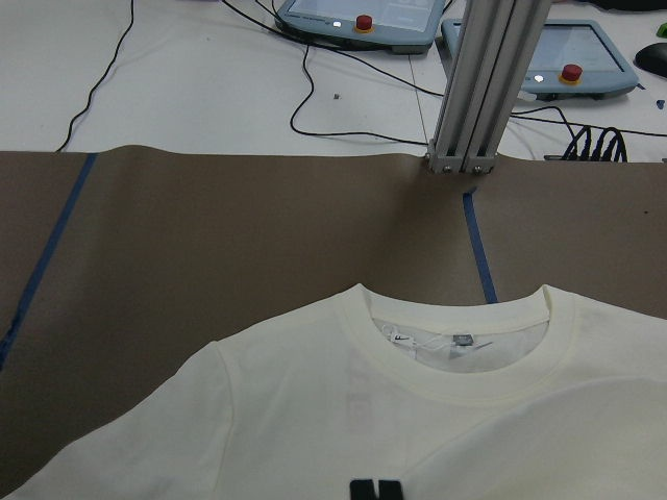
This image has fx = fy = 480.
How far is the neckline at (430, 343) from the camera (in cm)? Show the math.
Physical size ≈ 17.6 cm
Endpoints: (355, 343), (569, 345)
Size in pixels = √((569 - 355)² + (345 - 343)²) = 214 px
Distance = focal length × physical size / size in pixels = 480 × 17.6 / 214 = 39.5 cm
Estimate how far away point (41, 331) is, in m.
0.388
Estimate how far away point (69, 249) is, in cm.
44.2
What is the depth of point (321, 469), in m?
0.328
